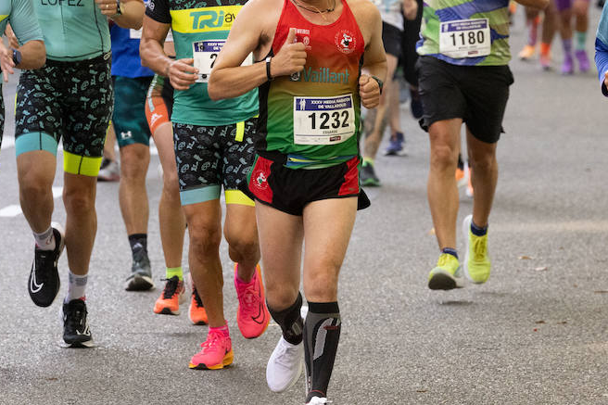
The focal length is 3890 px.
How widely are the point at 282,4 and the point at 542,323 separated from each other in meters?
4.27

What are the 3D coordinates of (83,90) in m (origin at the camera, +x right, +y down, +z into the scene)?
(-0.93, -0.47, 16.48)

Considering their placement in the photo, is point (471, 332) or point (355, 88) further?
point (471, 332)

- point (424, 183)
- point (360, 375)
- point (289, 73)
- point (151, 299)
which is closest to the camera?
point (289, 73)

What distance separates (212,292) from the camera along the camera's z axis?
51.0 feet

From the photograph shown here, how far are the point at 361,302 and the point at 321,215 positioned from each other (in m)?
5.00

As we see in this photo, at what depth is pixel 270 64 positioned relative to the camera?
13.2m

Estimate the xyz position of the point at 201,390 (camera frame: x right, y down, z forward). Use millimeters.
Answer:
(-389, 715, 14810)

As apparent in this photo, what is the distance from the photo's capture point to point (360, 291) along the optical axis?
1896 centimetres

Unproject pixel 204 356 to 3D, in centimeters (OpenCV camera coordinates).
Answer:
(-40, 61, 1551)

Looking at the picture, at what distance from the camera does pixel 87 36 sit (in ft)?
54.2

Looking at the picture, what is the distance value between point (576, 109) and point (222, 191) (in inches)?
727

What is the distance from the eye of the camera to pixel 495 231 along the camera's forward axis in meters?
22.6

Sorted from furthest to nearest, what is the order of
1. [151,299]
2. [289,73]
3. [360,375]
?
[151,299] > [360,375] > [289,73]

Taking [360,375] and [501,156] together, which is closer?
[360,375]

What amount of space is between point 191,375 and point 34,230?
1.54 meters

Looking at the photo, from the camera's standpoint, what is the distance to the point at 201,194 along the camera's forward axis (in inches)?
615

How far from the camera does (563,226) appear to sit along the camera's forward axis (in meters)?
22.9

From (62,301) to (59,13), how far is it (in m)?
2.08

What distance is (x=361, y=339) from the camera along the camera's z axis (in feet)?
55.1

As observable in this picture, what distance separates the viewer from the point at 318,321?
43.7 ft

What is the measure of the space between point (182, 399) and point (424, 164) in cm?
1348

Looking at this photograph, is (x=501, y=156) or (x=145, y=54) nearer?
(x=145, y=54)
